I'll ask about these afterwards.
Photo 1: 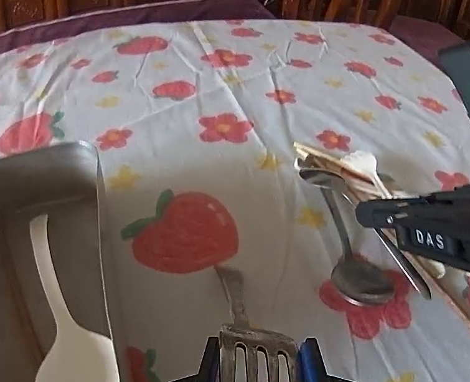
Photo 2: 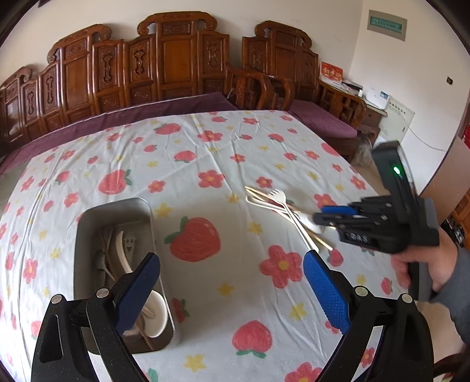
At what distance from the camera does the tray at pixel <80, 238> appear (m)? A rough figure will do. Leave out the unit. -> 0.19
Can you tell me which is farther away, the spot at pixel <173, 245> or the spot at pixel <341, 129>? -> spot at pixel <341, 129>
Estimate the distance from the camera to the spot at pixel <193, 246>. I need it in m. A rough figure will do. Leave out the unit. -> 0.26
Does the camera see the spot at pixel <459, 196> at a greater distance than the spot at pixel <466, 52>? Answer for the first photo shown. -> yes
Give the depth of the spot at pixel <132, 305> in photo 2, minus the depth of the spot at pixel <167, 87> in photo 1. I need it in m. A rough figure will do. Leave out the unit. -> -0.37
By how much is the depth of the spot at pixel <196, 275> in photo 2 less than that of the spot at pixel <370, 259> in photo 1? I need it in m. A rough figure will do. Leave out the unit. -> 0.03
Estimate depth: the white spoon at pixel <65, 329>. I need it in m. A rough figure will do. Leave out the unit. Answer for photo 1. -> 0.20
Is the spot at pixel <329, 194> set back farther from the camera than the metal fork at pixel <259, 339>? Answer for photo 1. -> yes
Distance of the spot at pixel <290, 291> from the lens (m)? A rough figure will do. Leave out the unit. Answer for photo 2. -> 0.22
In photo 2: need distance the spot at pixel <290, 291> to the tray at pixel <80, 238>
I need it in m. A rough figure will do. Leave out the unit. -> 0.31
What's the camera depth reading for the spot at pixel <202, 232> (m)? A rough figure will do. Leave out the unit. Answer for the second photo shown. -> 0.28
